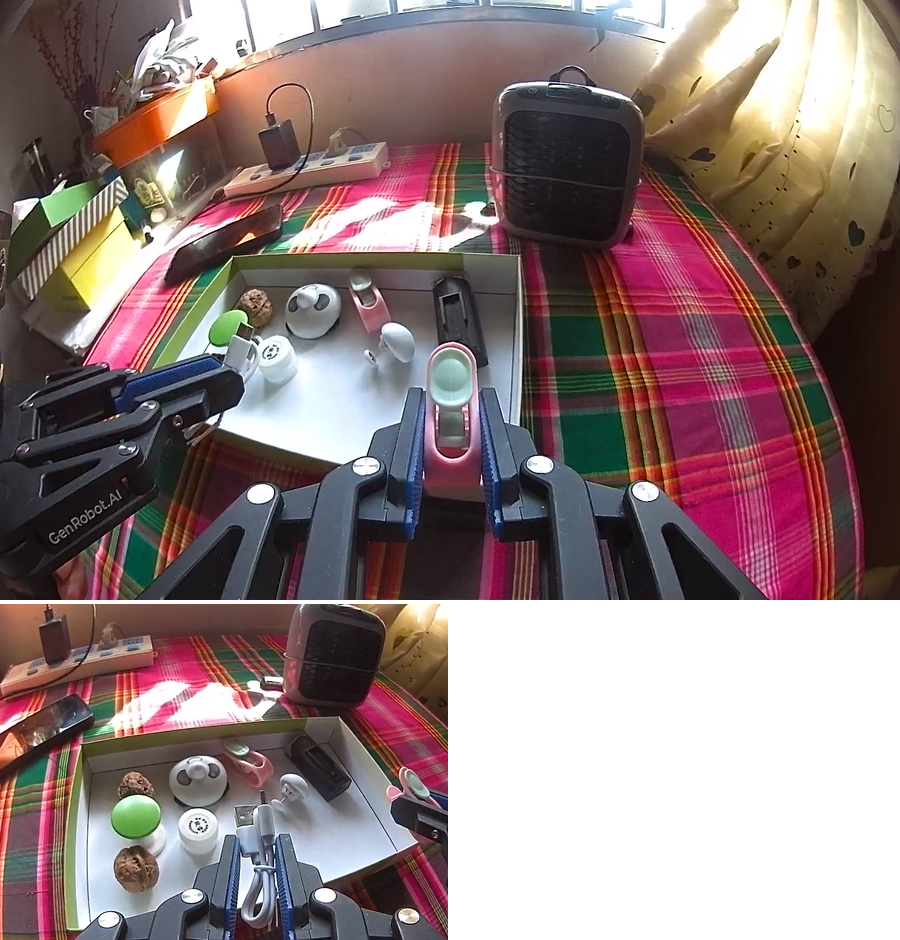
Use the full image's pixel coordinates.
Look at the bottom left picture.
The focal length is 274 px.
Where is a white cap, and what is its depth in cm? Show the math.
Pixel: (198, 826)
Opposite edges: (198, 808), (198, 855)
Size in the image = 855 - 808 = 47 px
Real size ~ 3.3 cm
Depth = focal length * real size / size in the image = 274 * 3.3 / 47 = 19.2 cm
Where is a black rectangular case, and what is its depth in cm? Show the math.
Pixel: (320, 768)
Opposite edges: (290, 737), (342, 793)
Size in the image = sqrt((342 - 290)**2 + (793 - 737)**2) = 76 px
Real size ~ 6.9 cm
Depth = focal length * real size / size in the image = 274 * 6.9 / 76 = 24.9 cm
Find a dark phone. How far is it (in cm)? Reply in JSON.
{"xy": [30, 737], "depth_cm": 21.5}
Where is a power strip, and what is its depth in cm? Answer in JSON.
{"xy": [112, 661], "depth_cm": 32.8}
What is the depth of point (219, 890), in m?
0.081
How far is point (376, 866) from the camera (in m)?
0.164
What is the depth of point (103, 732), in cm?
25.0
